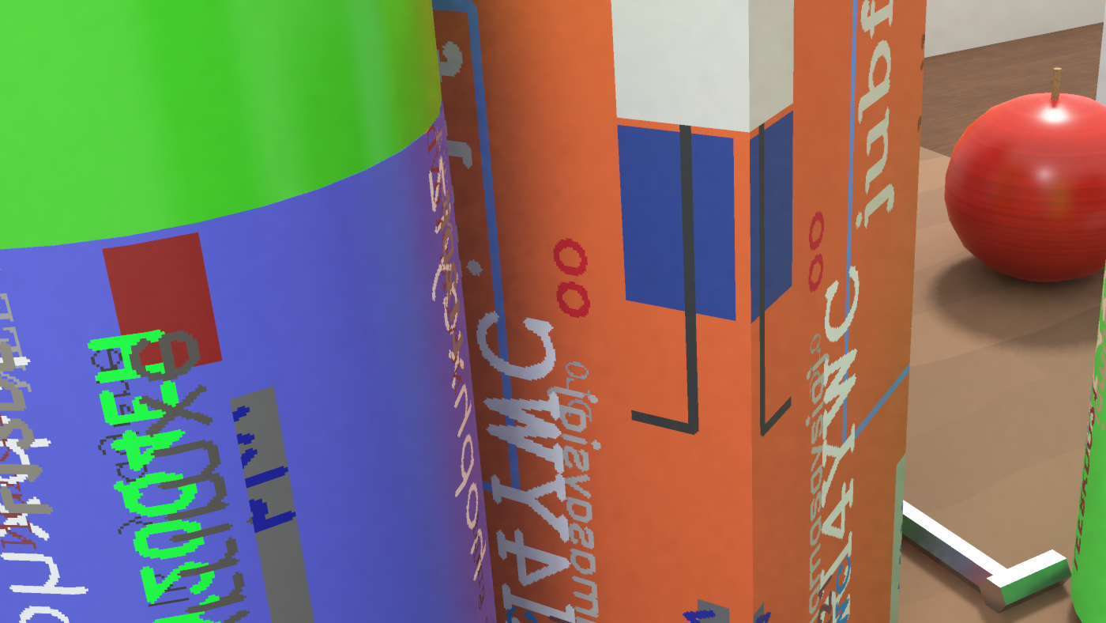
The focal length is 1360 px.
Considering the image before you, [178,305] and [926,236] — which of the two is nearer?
[178,305]

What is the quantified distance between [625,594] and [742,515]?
0.029 metres

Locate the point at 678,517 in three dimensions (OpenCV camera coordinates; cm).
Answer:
(1.9, 3.0, 20.2)

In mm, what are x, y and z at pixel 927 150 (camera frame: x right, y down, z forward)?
(164, -70, 596)

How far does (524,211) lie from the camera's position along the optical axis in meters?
0.195

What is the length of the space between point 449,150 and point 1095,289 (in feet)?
1.063

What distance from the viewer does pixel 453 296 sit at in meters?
0.166

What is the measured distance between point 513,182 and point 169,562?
76 mm

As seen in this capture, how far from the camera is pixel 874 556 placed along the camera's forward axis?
250 millimetres

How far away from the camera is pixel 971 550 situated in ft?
1.034

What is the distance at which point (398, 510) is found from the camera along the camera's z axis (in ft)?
0.521

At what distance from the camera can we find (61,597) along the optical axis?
145 mm

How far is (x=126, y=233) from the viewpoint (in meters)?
0.129

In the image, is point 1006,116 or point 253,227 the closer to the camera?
point 253,227

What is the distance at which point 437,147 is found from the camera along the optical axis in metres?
0.159

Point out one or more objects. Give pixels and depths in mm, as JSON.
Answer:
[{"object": "hex key", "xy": [982, 568], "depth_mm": 309}]

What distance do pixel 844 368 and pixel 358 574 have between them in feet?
0.311

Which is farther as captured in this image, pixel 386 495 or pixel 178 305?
pixel 386 495
